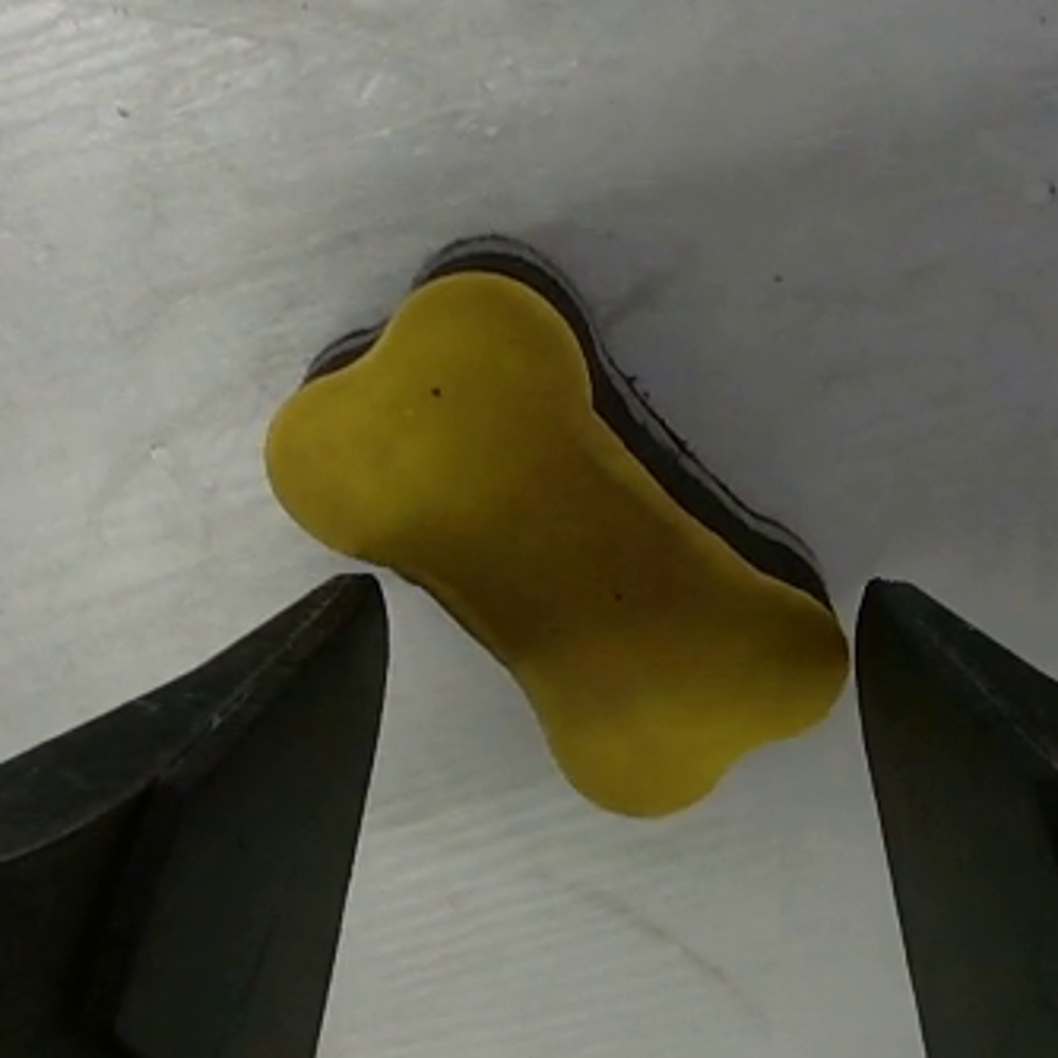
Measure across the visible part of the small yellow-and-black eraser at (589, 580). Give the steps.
True size ≈ 6.8 cm
Edges: (370, 331), (745, 756)
Apparent size = √((745 - 370)² + (756 - 331)²) = 567 px
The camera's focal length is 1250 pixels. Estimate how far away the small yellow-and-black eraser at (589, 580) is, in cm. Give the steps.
Depth = focal length · true size / apparent size = 1250 · 6.8 / 567 = 15.0 cm
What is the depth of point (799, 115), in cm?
14.2
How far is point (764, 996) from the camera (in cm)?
19.1
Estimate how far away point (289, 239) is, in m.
0.146
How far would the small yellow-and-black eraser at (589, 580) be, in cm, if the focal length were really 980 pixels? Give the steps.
Depth = focal length · true size / apparent size = 980 · 6.8 / 567 = 11.8 cm
